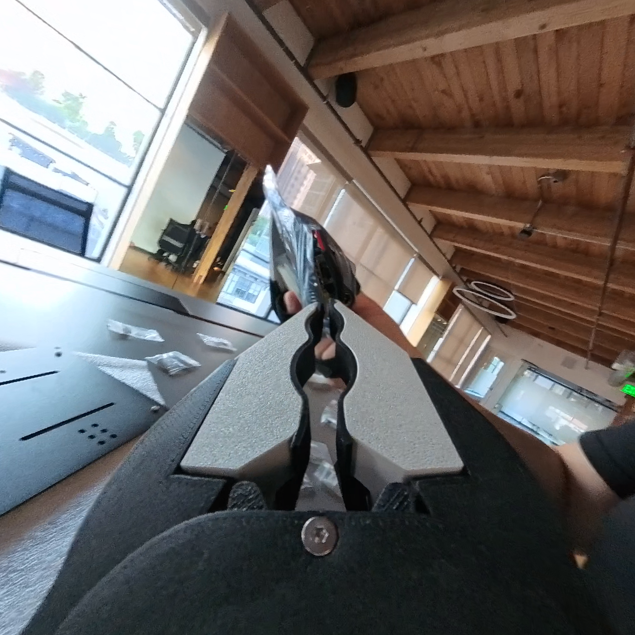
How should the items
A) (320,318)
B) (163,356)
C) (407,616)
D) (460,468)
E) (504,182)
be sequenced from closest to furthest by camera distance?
1. (407,616)
2. (460,468)
3. (320,318)
4. (163,356)
5. (504,182)

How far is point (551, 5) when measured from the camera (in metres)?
1.64

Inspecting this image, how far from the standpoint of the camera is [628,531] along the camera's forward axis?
21.0 centimetres

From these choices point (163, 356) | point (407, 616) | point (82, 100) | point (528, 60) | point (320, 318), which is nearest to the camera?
point (407, 616)

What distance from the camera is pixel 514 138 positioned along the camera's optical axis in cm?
279.6

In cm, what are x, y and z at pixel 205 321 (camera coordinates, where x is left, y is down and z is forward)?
(23.5, 1.1, 63.4)

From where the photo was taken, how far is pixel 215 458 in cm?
6.6

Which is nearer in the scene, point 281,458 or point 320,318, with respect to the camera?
point 281,458

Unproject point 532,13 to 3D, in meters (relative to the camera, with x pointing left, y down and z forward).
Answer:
(-1.215, -1.709, 1.699)

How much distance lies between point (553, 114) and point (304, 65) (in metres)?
2.44

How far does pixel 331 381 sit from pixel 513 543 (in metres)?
0.61

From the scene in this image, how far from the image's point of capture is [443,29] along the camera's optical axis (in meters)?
2.11

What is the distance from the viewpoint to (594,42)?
1.92 metres

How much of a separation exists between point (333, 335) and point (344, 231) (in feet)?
15.56

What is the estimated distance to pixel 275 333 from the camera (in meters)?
0.11

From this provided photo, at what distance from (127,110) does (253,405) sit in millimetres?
3755

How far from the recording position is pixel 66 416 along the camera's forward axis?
8.36 inches

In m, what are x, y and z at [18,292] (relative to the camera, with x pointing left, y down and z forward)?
(0.352, -0.028, 0.364)

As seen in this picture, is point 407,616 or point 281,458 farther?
point 281,458

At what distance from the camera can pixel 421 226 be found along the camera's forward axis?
4848 millimetres

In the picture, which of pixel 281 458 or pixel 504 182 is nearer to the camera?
pixel 281 458

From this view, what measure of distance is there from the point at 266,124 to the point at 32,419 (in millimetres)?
3491

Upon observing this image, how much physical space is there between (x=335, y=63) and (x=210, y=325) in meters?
3.36
